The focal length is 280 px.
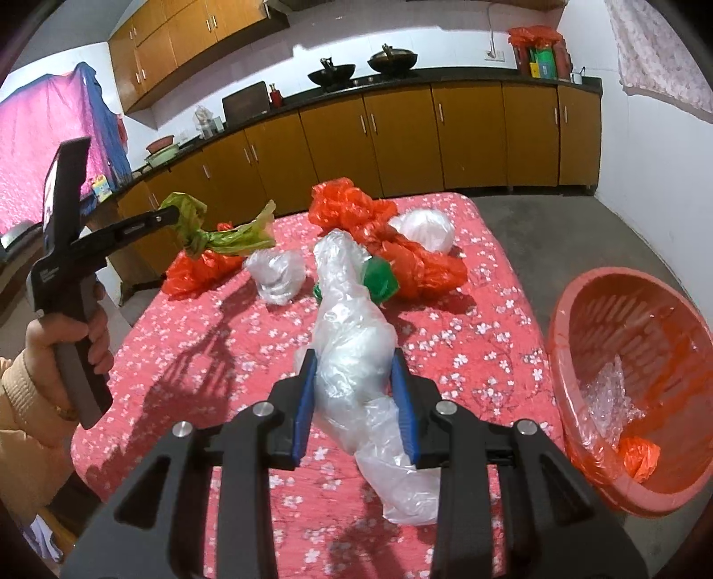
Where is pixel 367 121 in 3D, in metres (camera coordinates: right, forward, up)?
(0.071, 1.314, 0.940)

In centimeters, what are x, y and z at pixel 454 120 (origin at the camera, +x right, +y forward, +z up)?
(54.7, 122.7, 94.1)

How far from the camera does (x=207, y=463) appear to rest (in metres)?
0.06

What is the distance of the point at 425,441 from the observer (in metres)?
0.07

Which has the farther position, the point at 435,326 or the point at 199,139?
the point at 199,139

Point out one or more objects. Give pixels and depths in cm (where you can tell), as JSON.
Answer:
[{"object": "small orange bag", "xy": [638, 459]}, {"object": "orange basket", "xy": [575, 307], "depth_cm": 20.1}, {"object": "clear bag", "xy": [352, 339]}]

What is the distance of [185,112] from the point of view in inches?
69.01

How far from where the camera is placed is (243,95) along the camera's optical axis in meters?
1.64

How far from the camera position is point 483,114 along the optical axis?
1166 millimetres

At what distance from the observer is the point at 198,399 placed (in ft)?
0.70

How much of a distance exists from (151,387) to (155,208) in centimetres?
189.5

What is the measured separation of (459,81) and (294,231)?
136.9cm

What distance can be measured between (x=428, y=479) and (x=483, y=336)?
153 millimetres

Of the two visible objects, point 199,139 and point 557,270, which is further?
point 199,139

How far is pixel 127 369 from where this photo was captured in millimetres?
267

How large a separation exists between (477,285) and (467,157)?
1.45m

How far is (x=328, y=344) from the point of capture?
11.4cm

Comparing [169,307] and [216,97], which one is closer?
[169,307]
